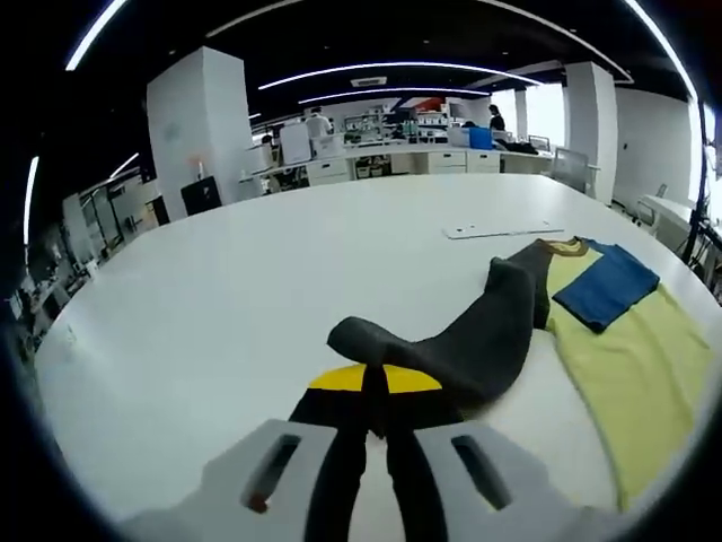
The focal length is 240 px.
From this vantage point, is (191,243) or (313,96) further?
(313,96)

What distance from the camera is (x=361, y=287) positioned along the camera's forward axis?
0.316 meters

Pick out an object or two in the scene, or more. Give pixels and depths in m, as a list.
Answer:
- thin white strip (500, 229): 0.421 m

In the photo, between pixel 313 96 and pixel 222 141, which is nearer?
pixel 222 141

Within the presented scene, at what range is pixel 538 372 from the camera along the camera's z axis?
0.166 metres

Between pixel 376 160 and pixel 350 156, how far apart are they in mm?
2877

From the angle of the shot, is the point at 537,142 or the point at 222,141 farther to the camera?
the point at 537,142

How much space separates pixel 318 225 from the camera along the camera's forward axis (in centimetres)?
53.7

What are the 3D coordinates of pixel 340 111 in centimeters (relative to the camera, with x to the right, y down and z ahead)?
(-89.4, -432.5, 567.8)

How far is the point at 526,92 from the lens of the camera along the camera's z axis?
3926 millimetres

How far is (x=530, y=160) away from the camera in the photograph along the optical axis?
90.25 inches

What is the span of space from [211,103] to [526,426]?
297.4 centimetres

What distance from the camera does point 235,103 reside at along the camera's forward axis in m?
2.079

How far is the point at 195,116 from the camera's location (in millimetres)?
1586

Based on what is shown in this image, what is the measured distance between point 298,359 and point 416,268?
0.675 ft

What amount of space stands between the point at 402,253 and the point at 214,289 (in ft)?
1.085

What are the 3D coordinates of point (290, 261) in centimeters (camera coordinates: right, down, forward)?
(-14.3, -0.6, 40.2)

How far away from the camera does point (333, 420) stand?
0.065 metres
